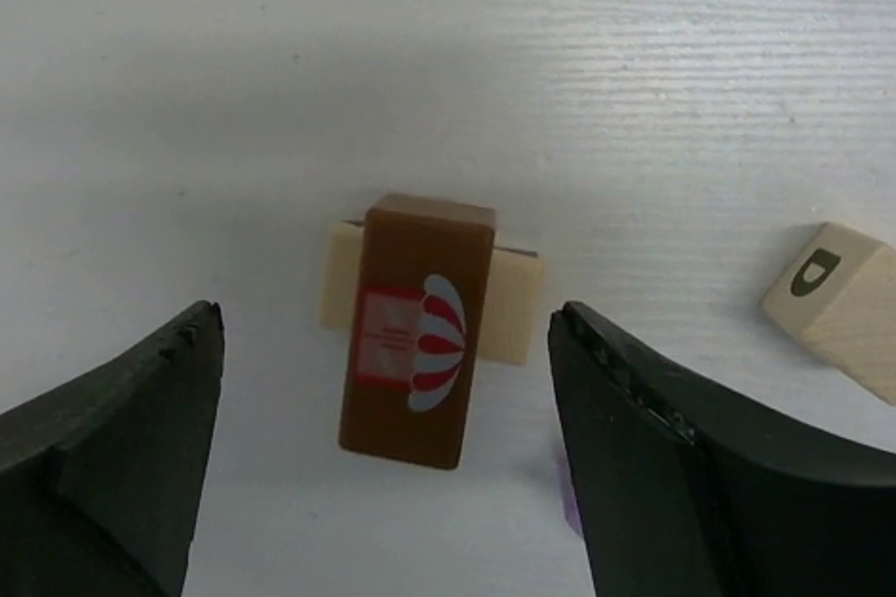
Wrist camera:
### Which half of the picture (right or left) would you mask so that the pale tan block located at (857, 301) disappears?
right

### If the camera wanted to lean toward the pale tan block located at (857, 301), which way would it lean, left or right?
right

